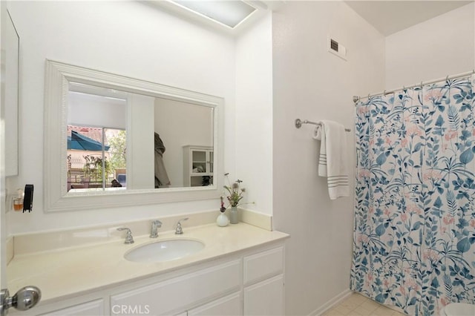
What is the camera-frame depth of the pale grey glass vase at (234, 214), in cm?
180.4
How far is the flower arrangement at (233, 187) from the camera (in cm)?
188.6
